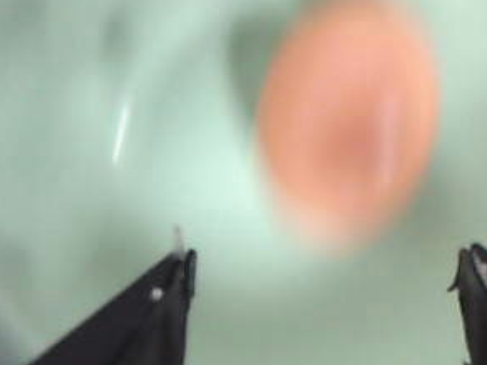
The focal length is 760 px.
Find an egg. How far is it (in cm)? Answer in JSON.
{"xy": [348, 101], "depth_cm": 17.9}
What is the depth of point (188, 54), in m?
0.200
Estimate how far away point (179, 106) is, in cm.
20.1
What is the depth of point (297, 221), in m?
0.183
